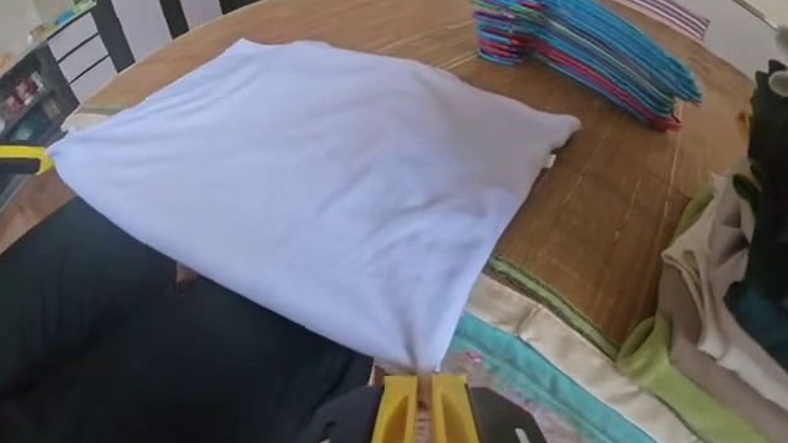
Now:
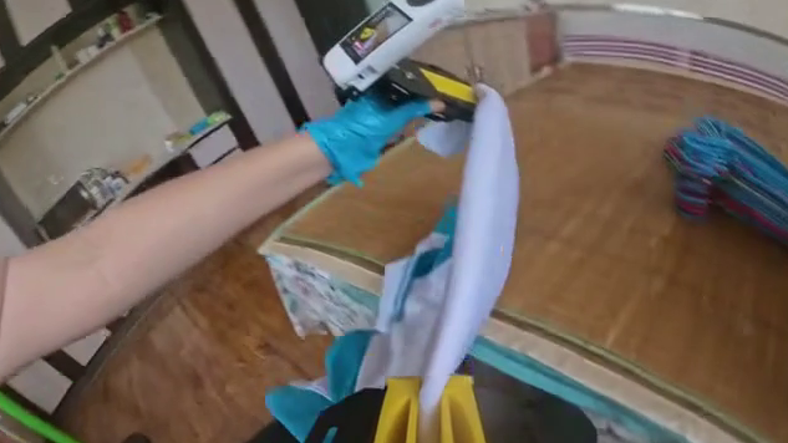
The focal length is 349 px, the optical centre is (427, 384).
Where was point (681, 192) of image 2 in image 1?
[482, 30]
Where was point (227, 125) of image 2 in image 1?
[90, 12]
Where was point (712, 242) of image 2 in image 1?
[510, 79]
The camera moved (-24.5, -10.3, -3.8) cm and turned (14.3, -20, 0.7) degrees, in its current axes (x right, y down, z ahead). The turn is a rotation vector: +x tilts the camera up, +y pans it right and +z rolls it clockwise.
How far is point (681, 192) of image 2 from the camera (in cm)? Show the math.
Same point in image 1: (482, 30)
Lens distortion: too large to triangulate
Estimated depth: about 48.9 cm
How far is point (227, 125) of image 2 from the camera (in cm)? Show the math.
Same point in image 1: (90, 12)
Lens distortion: too large to triangulate
Estimated depth: about 214.7 cm
